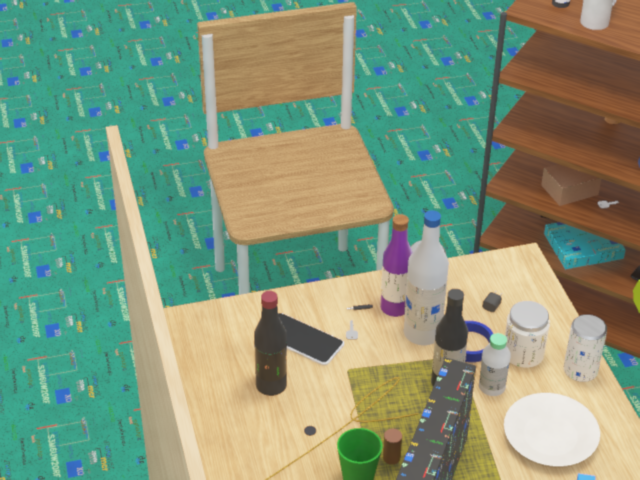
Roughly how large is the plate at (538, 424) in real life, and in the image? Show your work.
Physical size ~ 17.2 cm
Edges: (506, 414), (597, 444)
Size in the image = sqrt((597 - 506)**2 + (444 - 414)**2) = 96 px
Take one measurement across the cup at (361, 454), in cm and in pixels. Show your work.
Physical size ~ 7.4 cm
Edges: (338, 454), (380, 454)
Size in the image = 380 - 338 = 42 px
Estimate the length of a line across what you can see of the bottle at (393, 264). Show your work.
Physical size ~ 5.1 cm
Edges: (382, 263), (407, 266)
Size in the image = sqrt((407 - 382)**2 + (266 - 263)**2) = 25 px
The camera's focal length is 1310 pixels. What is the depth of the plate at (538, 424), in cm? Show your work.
Depth = focal length * physical size / size in the image = 1310 * 17.2 / 96 = 234.7 cm
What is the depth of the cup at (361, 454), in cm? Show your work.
Depth = focal length * physical size / size in the image = 1310 * 7.4 / 42 = 230.8 cm
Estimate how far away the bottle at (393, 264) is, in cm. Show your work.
Depth = focal length * physical size / size in the image = 1310 * 5.1 / 25 = 267.2 cm
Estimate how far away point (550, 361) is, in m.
2.547
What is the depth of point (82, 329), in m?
3.735
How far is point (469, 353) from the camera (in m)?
2.526
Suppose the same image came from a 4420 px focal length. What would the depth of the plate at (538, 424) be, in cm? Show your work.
Depth = focal length * physical size / size in the image = 4420 * 17.2 / 96 = 791.9 cm
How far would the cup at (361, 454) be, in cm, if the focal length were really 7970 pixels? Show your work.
Depth = focal length * physical size / size in the image = 7970 * 7.4 / 42 = 1404.2 cm
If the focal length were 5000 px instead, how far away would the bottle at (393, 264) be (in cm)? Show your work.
Depth = focal length * physical size / size in the image = 5000 * 5.1 / 25 = 1020.0 cm
